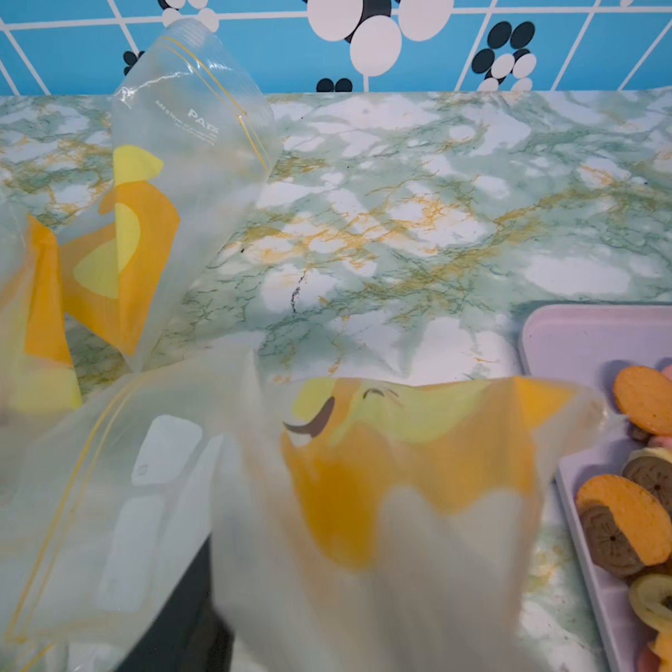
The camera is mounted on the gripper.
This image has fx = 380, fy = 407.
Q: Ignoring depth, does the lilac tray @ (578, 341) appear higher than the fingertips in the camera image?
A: yes
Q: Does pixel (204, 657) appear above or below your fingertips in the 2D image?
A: below
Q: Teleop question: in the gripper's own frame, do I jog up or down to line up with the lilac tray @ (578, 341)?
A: down
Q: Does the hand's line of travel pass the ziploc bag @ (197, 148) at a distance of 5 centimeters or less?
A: no
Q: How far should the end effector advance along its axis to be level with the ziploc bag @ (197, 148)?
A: 22.7 centimeters
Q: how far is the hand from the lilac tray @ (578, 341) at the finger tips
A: 27.2 centimeters
